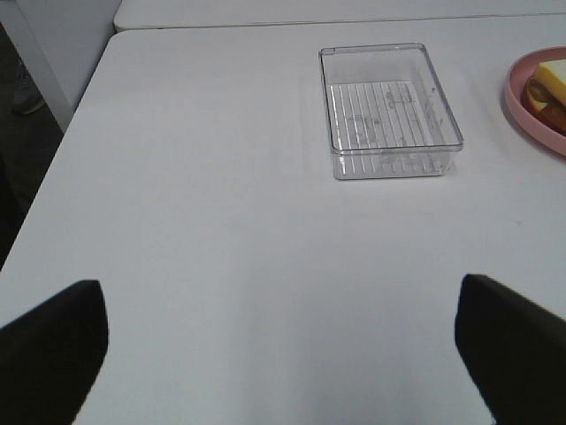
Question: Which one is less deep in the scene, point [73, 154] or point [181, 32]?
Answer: point [73, 154]

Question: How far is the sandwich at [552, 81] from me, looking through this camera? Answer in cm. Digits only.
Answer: 50.5

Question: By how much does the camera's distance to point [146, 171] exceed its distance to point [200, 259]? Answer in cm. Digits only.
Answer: 8.0

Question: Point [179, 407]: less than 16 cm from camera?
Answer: Nope.

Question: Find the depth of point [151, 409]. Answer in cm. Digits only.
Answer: 33.5

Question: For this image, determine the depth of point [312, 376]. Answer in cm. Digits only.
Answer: 34.5

